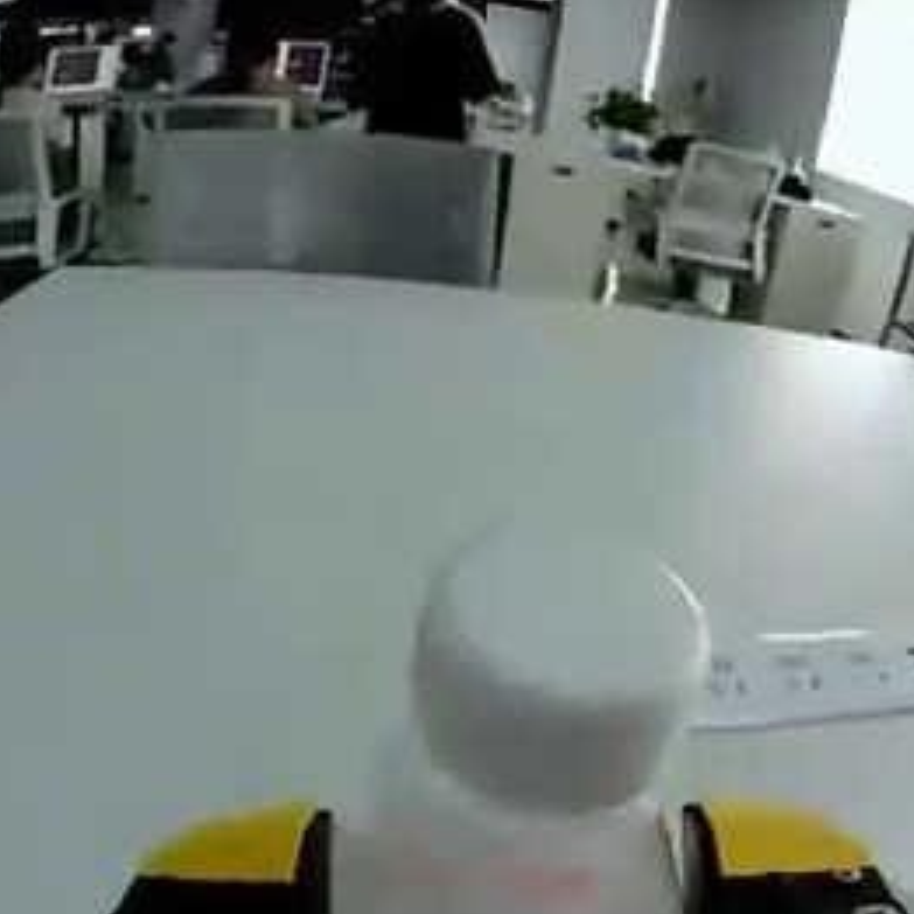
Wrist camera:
Q: If the arm must approach the white cap at <562, 649> from the side without crossing over the white power strip in the image, should it come from the left or right?
A: left
Q: Which of the white power strip or the white cap at <562, 649> could be slid left, as the camera sees it, without getting any closer to the other?
A: the white cap
Q: If the camera's view of one object were obstructed by the other after lining them up, which would be getting obstructed, the white power strip or the white cap at <562, 649>?
A: the white power strip
